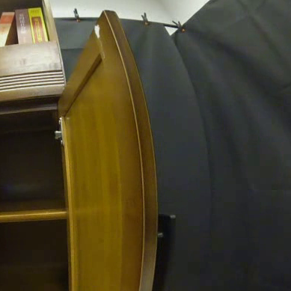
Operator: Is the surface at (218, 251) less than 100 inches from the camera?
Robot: yes
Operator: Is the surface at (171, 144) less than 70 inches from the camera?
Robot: yes
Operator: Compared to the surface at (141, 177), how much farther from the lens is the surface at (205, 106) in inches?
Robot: 40.2 inches
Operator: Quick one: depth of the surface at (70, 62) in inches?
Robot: 39.8 inches
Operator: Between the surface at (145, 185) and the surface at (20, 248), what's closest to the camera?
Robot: the surface at (145, 185)
